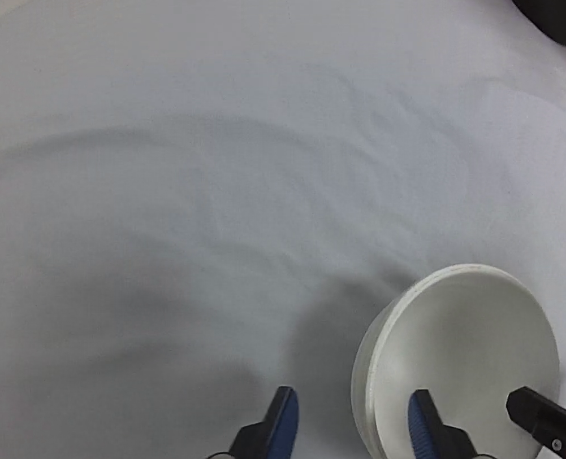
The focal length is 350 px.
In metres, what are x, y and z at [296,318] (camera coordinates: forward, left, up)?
(0.159, -0.006, -0.042)

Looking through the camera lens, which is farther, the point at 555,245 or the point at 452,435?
the point at 555,245

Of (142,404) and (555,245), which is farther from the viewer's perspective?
(555,245)

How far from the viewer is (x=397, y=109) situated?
0.679 feet

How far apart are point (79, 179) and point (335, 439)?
7.57 inches

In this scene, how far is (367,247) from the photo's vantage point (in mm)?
175

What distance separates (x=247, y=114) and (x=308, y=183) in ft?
0.179

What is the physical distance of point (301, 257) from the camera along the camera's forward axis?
6.65 inches

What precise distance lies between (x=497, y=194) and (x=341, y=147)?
10.9 centimetres

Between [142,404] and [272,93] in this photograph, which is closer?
[142,404]

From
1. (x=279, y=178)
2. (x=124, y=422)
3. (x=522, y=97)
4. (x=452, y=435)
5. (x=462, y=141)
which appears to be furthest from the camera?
(x=522, y=97)

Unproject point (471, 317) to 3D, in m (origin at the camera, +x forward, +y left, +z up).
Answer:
(0.151, -0.093, -0.042)

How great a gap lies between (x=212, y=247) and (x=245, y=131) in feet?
0.221

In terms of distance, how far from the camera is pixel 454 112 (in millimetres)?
216

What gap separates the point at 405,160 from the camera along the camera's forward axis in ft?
0.640

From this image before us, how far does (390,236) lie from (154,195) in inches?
4.91

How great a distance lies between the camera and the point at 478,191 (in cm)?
19.7

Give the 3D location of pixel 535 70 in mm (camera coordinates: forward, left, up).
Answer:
(262, -241, 183)

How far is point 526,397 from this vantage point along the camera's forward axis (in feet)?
0.374

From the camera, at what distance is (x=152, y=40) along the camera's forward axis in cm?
20.4

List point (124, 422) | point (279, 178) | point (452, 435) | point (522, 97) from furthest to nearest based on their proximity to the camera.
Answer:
point (522, 97) → point (279, 178) → point (124, 422) → point (452, 435)

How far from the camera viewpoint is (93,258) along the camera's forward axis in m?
0.157

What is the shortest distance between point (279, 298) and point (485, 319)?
103mm
